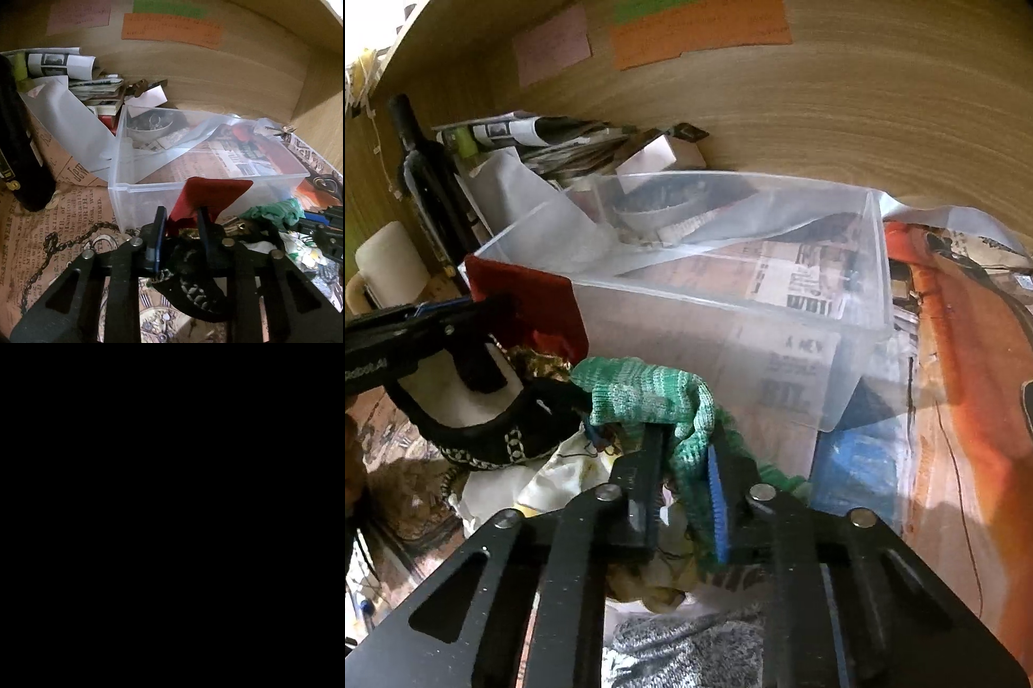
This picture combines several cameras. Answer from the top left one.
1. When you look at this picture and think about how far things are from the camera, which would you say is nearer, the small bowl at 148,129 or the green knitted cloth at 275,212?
The green knitted cloth
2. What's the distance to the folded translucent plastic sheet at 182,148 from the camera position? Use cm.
29.8 cm
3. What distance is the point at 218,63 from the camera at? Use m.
0.296 m
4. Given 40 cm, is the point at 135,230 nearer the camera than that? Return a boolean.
True
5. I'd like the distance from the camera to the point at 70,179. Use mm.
192 mm
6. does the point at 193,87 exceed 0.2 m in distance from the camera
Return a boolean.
True
